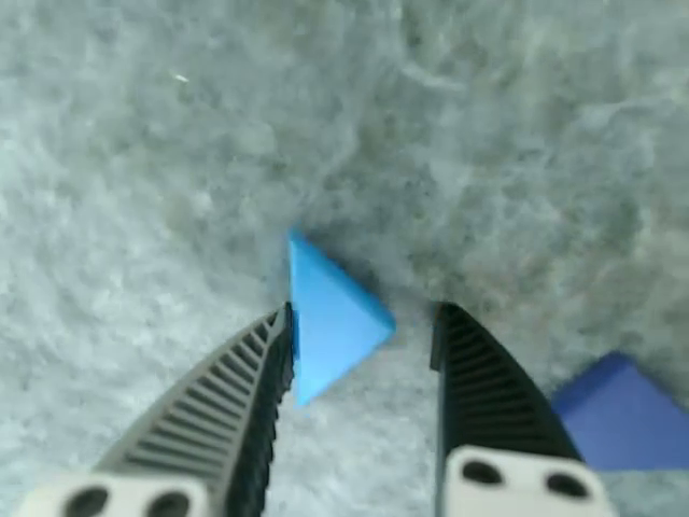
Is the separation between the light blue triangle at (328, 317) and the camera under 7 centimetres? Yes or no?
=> no
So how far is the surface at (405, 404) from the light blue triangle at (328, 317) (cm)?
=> approximately 3.7 centimetres
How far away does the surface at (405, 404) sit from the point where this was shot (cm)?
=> approximately 13.2 centimetres
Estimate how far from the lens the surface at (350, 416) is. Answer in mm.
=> approximately 133 millimetres
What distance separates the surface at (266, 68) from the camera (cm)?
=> approximately 9.9 centimetres
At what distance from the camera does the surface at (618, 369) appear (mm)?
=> approximately 123 millimetres
